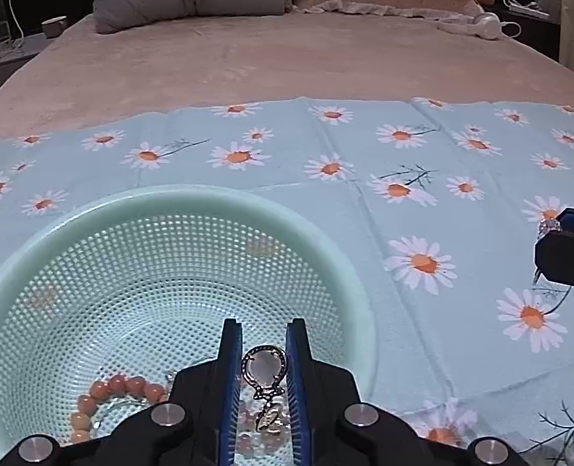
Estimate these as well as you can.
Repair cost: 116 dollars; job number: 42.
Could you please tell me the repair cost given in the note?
116 dollars
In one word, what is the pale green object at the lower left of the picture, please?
Basket
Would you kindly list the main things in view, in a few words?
Basket, jewelry, floral cloth, bed, cushions, black gripper
Please report the distance between the lens and the daisy-print cloth near (402, 150). Give it in centimeters. Tell me briefly.
Looks like 47.7 cm.
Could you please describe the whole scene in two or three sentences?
A black gripper holds a small piece of jewelry above a pale green perforated basket with beaded jewelry in it. The basket rests on a light blue cloth printed with white and orange daisies. Behind it is a bed with a beige-pink cover and some grey cushions at the far end.
